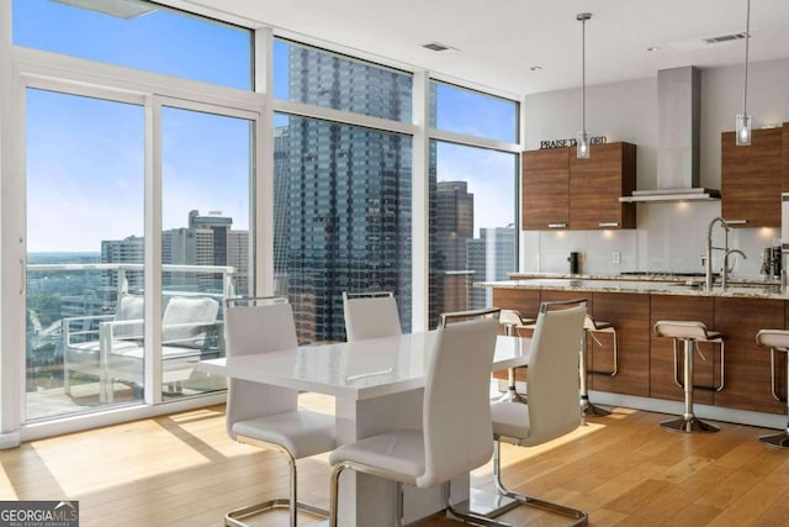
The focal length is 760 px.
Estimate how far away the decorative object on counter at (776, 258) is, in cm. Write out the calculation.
Edge pixels: (776, 239), (776, 277)
True size ≈ 34.5 cm
Size in the image = 277 - 239 = 38 px
Depth = focal length * true size / size in the image = 760 * 34.5 / 38 = 690.0 cm
